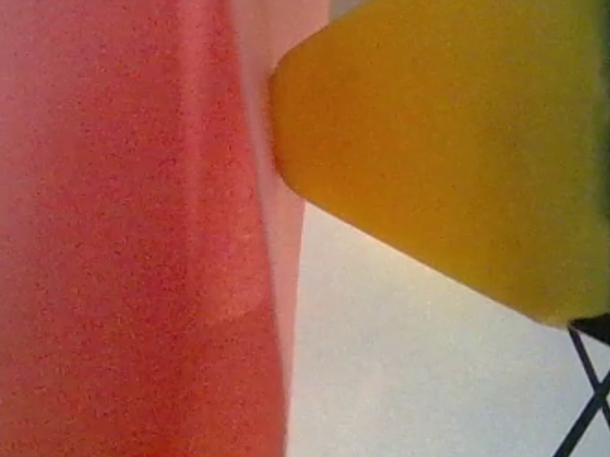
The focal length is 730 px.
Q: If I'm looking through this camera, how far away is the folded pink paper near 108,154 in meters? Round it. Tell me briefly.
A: Depth: 0.09 meters.
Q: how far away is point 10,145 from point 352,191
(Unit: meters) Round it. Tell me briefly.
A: Somewhere around 0.04 meters.
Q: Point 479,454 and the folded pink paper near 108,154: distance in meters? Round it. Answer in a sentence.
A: I'd say 0.10 meters.
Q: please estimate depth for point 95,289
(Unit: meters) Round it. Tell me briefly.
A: 0.09 meters or so.
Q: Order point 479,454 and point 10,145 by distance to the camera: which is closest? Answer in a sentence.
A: It's point 10,145.
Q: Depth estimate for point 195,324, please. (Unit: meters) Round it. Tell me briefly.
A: 0.10 meters.
